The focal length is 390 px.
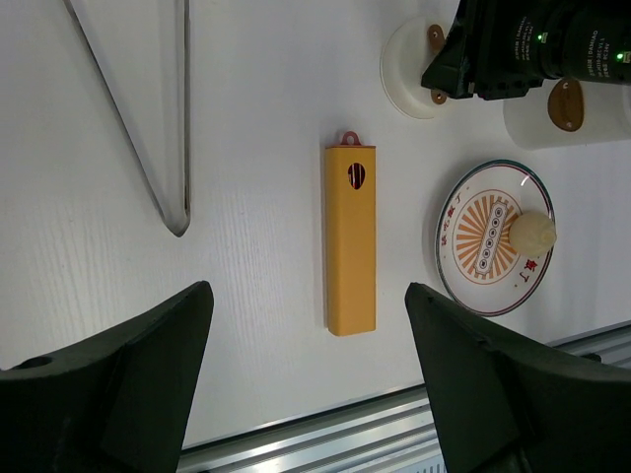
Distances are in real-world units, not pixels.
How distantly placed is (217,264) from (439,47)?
32.6 cm

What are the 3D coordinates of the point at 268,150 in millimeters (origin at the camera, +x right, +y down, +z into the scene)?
(-48, -89, 382)

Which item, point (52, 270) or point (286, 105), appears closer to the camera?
point (52, 270)

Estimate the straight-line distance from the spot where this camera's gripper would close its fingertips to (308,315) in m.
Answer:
0.279

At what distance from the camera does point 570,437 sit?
0.060 m

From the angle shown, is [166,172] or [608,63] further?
[166,172]

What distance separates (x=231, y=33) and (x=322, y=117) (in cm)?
11.7

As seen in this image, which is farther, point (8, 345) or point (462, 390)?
point (8, 345)

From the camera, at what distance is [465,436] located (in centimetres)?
9.5

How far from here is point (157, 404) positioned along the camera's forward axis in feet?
0.313

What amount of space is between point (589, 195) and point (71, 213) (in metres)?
0.667

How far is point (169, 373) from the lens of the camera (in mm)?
102

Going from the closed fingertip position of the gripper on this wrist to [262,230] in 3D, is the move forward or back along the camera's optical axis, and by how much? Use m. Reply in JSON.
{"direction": "forward", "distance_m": 0.240}

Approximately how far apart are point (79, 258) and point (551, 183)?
1.919 feet

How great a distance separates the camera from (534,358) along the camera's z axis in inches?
3.02

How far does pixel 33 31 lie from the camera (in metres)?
0.301

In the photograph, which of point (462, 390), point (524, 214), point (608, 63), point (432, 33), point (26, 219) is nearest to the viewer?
point (462, 390)

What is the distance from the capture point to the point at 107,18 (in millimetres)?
318

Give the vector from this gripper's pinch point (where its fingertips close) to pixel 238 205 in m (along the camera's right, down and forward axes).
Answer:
(-0.075, -0.053, 0.228)

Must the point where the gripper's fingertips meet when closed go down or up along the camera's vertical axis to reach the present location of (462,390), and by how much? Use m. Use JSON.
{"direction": "down", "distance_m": 0.019}

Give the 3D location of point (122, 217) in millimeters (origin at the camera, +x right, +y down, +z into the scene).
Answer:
(-173, -20, 340)

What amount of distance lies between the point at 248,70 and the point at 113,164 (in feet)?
0.497

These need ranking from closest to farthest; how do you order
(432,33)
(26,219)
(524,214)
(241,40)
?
(26,219)
(241,40)
(432,33)
(524,214)

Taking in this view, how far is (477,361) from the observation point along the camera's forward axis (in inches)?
3.47

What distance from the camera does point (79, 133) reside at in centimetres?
32.0

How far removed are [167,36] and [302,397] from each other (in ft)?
1.266

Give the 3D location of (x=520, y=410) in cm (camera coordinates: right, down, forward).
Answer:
(3.8, 3.2, 7.1)
